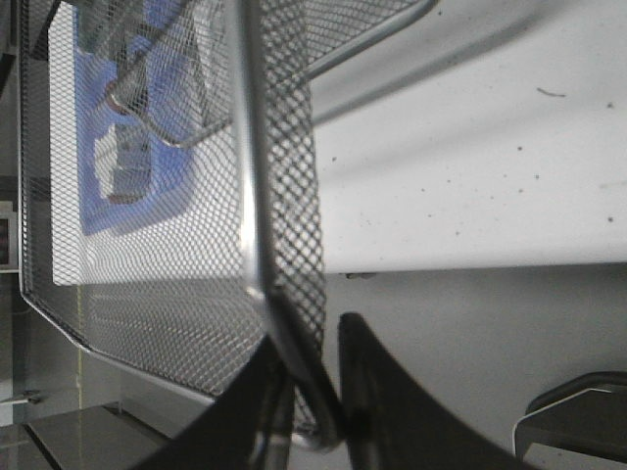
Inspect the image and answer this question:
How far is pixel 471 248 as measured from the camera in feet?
0.663

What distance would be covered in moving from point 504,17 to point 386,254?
0.113 m

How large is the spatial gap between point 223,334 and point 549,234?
151mm

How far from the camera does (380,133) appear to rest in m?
0.240

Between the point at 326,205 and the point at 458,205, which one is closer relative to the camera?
the point at 458,205

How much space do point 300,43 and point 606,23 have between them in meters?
0.114

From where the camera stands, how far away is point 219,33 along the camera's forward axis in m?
0.282

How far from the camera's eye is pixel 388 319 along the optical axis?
4.086 ft

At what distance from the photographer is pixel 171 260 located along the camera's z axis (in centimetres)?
28.8

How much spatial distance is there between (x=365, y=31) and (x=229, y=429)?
0.519 feet

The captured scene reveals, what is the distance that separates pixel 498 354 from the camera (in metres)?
1.003

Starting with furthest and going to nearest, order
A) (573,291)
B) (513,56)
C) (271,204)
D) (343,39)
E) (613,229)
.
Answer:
(573,291)
(343,39)
(513,56)
(613,229)
(271,204)

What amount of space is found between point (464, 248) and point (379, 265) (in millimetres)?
50

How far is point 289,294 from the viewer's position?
0.088 m

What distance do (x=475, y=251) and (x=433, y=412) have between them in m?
0.139

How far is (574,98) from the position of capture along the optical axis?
0.557 ft

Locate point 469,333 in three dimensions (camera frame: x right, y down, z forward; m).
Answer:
(0.348, 0.240, 1.059)

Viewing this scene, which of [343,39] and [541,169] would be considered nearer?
[541,169]

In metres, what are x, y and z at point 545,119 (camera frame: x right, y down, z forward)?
(0.086, -0.038, 0.177)

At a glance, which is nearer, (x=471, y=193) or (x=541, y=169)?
(x=541, y=169)

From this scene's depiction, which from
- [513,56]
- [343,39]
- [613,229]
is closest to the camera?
[613,229]

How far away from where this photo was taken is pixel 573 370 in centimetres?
87.7

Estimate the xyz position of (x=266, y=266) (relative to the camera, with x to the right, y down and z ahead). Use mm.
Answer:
(-7, 7, 80)
